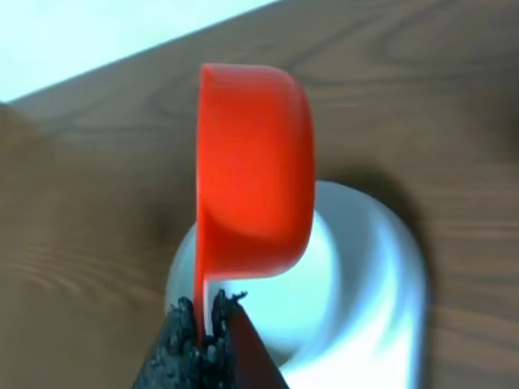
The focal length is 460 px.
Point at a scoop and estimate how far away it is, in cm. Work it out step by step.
Location: (255, 130)
Edge pixels: (197, 199), (312, 202)
Size in pixels = sqrt((312 - 197)^2 + (202 - 199)^2) = 115 px
Physical size ≈ 2.4 cm
Depth = focal length * physical size / size in pixels = 460 * 2.4 / 115 = 9.6 cm
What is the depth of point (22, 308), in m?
0.58
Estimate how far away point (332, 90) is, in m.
0.41
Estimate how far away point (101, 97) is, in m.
0.69
